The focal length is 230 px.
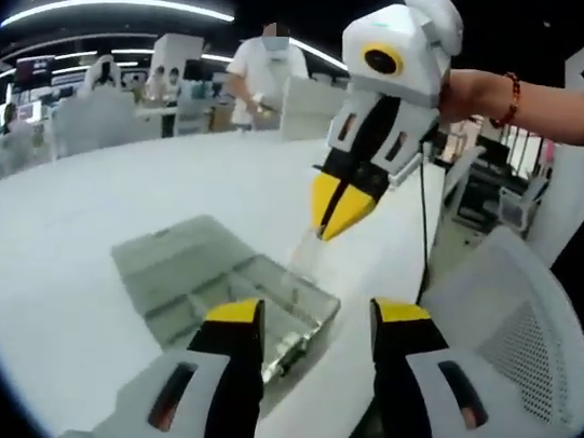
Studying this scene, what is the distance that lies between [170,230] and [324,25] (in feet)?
15.035

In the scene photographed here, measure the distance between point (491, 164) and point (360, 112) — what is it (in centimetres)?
329.3

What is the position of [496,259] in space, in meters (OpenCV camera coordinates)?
(0.231, 0.054, 0.182)

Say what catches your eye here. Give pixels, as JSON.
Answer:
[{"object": "divider", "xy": [309, 252]}]

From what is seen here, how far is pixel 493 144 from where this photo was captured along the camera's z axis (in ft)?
6.747

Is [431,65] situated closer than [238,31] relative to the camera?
Yes

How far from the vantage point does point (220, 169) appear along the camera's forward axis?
2.153 ft

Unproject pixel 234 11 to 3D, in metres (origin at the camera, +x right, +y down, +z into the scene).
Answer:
(-1.191, -3.750, 2.809)

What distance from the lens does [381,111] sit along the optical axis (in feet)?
0.524

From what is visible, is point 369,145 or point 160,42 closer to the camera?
point 369,145

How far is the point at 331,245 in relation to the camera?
39.2 centimetres

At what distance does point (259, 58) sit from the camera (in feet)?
4.073

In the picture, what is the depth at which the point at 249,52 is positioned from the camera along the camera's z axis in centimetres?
121.6

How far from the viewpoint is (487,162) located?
2183 mm

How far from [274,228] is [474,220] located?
2965 mm

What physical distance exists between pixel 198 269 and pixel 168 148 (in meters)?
0.768

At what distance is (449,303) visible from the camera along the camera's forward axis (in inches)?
8.62

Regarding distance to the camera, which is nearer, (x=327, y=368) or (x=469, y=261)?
(x=327, y=368)
